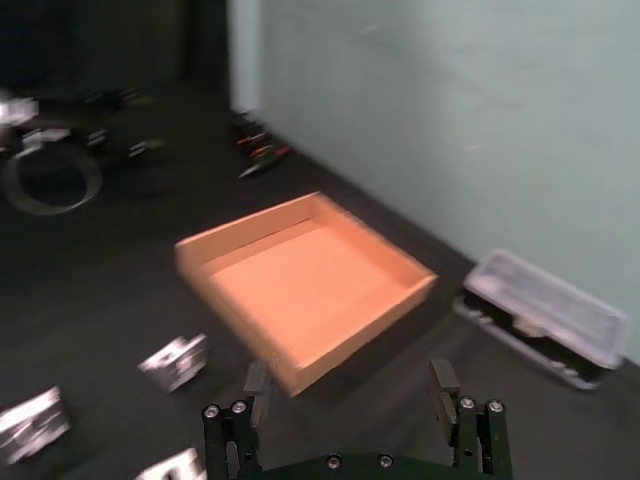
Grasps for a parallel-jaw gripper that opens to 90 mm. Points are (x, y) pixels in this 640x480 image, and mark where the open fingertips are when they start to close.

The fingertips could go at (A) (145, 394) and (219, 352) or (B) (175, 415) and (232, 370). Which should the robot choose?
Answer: A

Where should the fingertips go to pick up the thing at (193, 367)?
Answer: [[138, 393], [216, 343]]

